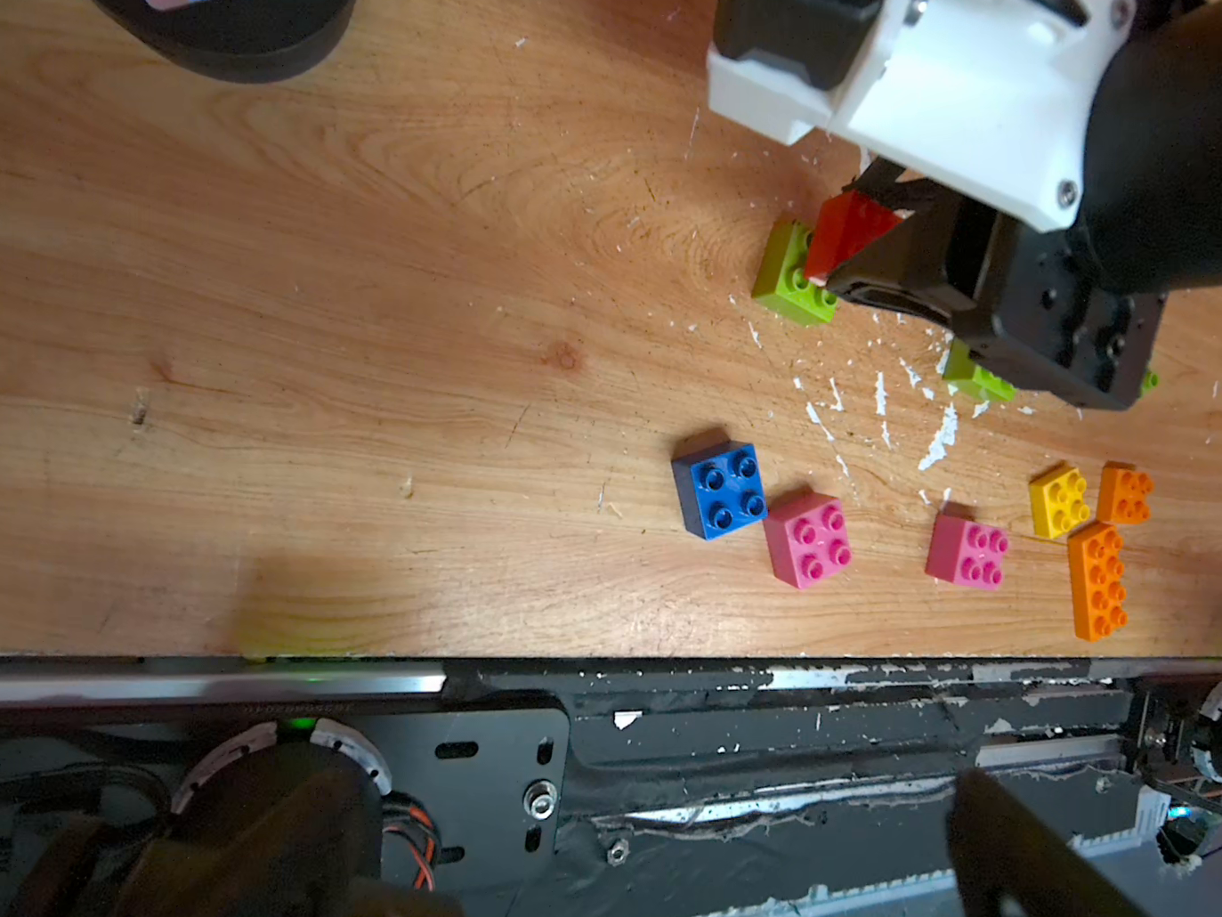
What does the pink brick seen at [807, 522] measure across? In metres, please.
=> Maybe 0.036 m.
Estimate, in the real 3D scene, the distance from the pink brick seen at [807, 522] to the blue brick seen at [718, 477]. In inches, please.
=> Somewhere around 1.9 in.
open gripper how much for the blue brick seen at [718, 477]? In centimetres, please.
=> roughly 3.6 cm
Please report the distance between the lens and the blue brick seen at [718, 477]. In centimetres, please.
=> Somewhere near 24.9 cm.
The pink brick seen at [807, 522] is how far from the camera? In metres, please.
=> The camera is 0.266 m from the pink brick seen at [807, 522].
